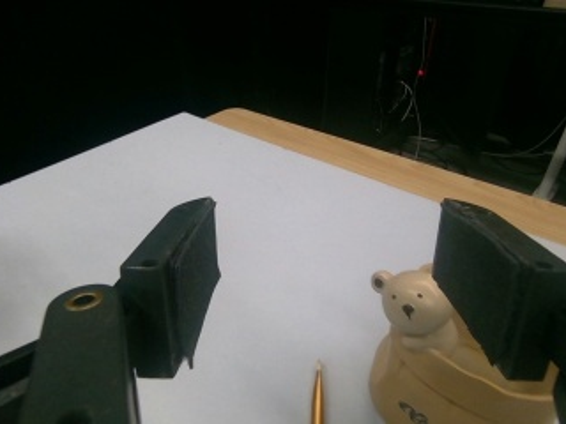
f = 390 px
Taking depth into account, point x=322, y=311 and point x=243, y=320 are 0.056 m apart.
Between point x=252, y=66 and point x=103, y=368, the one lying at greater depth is point x=252, y=66.
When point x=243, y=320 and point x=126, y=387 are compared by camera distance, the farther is point x=243, y=320.
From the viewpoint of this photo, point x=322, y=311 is 0.271 m away.
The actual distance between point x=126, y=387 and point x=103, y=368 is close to 0.005 m.
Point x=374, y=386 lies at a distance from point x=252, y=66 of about 1.067 m.
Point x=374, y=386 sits 0.198 m from the camera.
